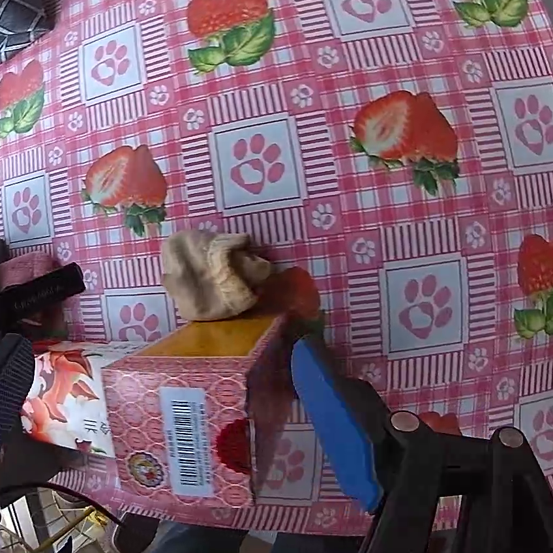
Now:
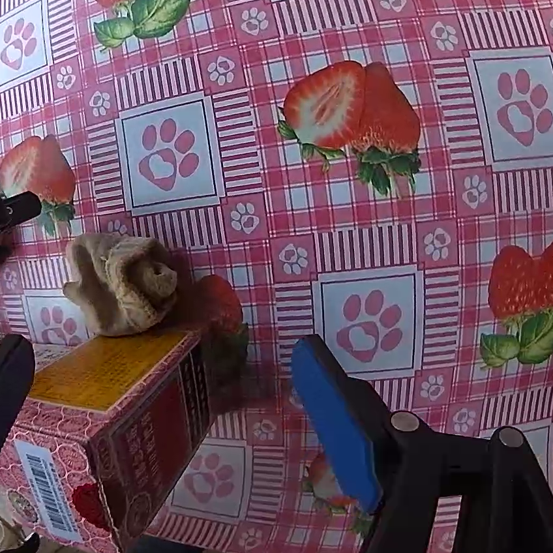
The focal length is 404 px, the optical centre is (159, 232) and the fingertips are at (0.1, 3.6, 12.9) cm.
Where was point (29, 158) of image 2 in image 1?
[119, 166]
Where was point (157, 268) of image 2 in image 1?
[252, 257]
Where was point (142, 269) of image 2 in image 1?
[241, 257]
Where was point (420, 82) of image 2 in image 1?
[456, 107]
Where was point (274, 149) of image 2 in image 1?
[346, 160]
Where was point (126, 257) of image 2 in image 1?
[229, 246]
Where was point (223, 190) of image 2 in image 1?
[305, 193]
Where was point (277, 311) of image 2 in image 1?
[350, 297]
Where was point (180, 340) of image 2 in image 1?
[270, 323]
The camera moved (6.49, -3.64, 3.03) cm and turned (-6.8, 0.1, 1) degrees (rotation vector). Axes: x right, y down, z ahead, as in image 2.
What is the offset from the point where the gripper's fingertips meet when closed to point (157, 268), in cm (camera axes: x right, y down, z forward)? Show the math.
In image 1: (252, 257)
Lens distortion: small
Corrected for the turn = (252, 257) rotated by (6.8, -0.1, -1) degrees = (251, 207)
Parallax in x = 251 − 157 = 94 px
Pixels from centre = 251 − 159 = 92 px
Depth = (focal length × move right − pixels from centre × move ahead) / parallax = (404 × 6.49 − 92 × 3.03) / 94 = (2621.96 − 278.76) / 94 = 2343.2 / 94 = 24.9 cm
Right of the camera = (x − centre x) × depth / focal length = (157 − 159) × 24.9 / 404 = -0.1 cm
Down from the camera = (y − centre y) × depth / focal length = (268 − 232) × 24.9 / 404 = 2.2 cm
Offset = (right, down, depth) − fingertips = (-0.1, 2.2, 24.9) − (0.1, 3.6, 12.9) = (-0.2, -1.4, 12.0) cm
Would the fingertips close on that exact spot? no
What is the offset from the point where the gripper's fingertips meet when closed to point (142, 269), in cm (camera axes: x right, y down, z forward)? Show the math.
In image 1: (241, 257)
Lens distortion: small
Corrected for the turn = (241, 257) rotated by (6.8, -0.1, -1) degrees = (240, 208)
Parallax in x = 240 − 142 = 98 px
Pixels from centre = 240 − 159 = 81 px
Depth = (focal length × move right − pixels from centre × move ahead) / parallax = (404 × 6.49 − 81 × 3.03) / 98 = (2621.96 − 245.43) / 98 = 2376.53 / 98 = 24.3 cm
Right of the camera = (x − centre x) × depth / focal length = (142 − 159) × 24.3 / 404 = -1.0 cm
Down from the camera = (y − centre y) × depth / focal length = (269 − 232) × 24.3 / 404 = 2.2 cm
Offset = (right, down, depth) − fingertips = (-1.0, 2.2, 24.3) − (0.1, 3.6, 12.9) = (-1.1, -1.4, 11.4) cm
Would the fingertips close on that exact spot? no
